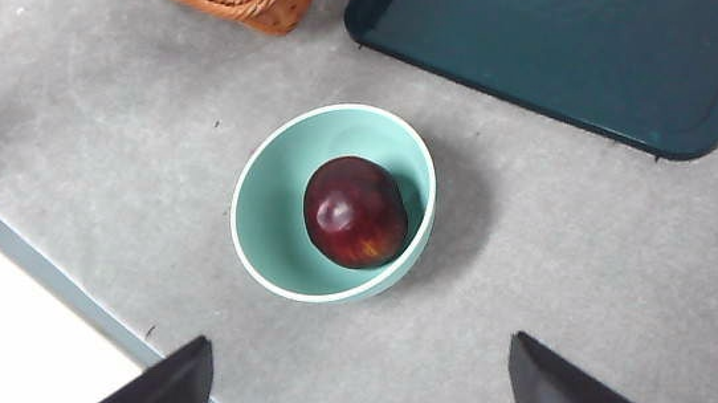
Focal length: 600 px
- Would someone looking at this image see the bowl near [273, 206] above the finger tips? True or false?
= true
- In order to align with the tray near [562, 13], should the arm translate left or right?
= right
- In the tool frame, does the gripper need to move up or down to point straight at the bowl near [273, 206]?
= down
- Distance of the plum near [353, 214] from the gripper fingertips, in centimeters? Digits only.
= 19.8
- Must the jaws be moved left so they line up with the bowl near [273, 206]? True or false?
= true
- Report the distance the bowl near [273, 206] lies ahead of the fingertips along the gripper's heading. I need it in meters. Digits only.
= 0.248
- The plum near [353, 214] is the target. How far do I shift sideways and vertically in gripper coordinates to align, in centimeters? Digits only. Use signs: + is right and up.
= -0.4, -4.5
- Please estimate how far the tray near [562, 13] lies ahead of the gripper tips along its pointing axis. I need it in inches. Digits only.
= 12.1
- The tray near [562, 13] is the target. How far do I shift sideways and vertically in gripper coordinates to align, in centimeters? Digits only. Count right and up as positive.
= 13.1, 5.0
